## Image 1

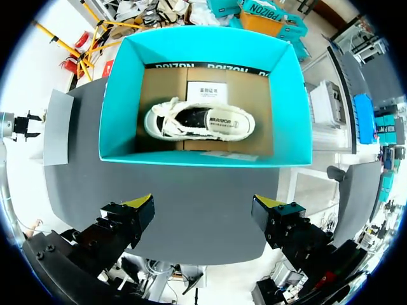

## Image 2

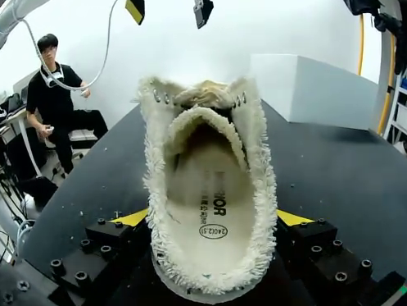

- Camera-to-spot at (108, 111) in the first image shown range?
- Looking through the camera, the spot at (108, 111) in the first image shown is about 0.207 meters away.
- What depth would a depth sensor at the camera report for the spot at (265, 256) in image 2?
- Relative to the camera, the spot at (265, 256) in image 2 sits at a depth of 0.070 meters.
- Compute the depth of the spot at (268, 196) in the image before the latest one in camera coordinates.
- Seen from the camera, the spot at (268, 196) in the image before the latest one lies at a depth of 0.353 meters.
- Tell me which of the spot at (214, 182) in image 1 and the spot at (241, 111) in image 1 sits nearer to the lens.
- Of the spot at (214, 182) in image 1 and the spot at (241, 111) in image 1, the shallower in depth is the spot at (241, 111) in image 1.
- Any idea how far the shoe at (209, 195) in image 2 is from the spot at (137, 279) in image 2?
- distance from the shoe at (209, 195) in image 2 to the spot at (137, 279) in image 2 is roughly 0.081 meters
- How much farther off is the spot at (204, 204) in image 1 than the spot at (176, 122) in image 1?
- The spot at (204, 204) in image 1 is more remote from the camera than the spot at (176, 122) in image 1 by 0.096 meters.
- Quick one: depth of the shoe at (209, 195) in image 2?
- Seen from the camera, the shoe at (209, 195) in image 2 lies at a depth of 0.125 meters.
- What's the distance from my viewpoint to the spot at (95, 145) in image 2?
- The spot at (95, 145) in image 2 sits 0.242 meters from the camera.
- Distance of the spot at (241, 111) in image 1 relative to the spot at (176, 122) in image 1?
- In the real scene, the spot at (176, 122) in image 1 and the spot at (241, 111) in image 1 are separated by 0.150 meters, point to point.
